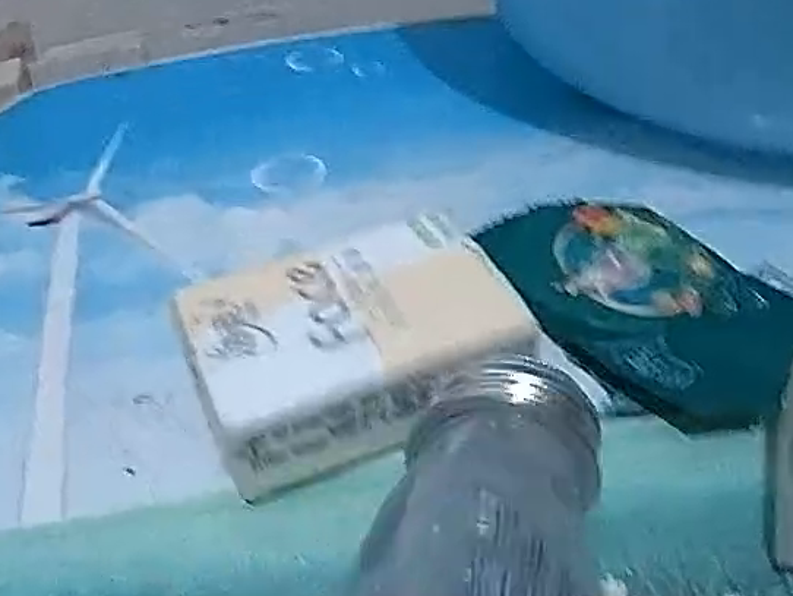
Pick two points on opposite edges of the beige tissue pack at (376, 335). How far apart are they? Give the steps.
Actual size ≈ 6.3 cm
Edge pixels: (202, 399), (510, 287)
Apparent size = √((510 - 202)² + (399 - 287)²) = 328 px
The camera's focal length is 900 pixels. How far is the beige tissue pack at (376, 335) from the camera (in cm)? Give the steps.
Depth = focal length × actual size / apparent size = 900 × 6.3 / 328 = 17.3 cm
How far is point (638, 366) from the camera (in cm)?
18.5
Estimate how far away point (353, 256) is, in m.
0.183
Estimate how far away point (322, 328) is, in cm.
16.8
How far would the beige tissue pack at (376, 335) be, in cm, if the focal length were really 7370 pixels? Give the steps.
Depth = focal length × actual size / apparent size = 7370 × 6.3 / 328 = 141.6 cm
